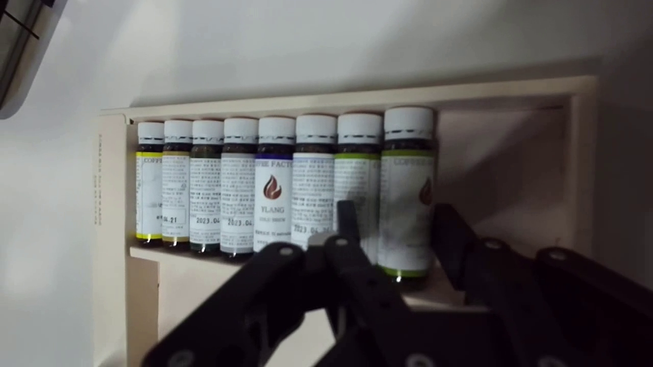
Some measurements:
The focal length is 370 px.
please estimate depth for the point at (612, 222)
15.0 centimetres or so.

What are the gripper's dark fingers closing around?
The bottle at the right end of the row

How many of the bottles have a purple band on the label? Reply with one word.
One

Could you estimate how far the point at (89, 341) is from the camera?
About 30.9 centimetres.

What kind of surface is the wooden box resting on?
A plain, pale grey-white surface

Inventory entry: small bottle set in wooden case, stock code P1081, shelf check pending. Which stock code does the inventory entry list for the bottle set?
The inventory entry lists stock code P1081.

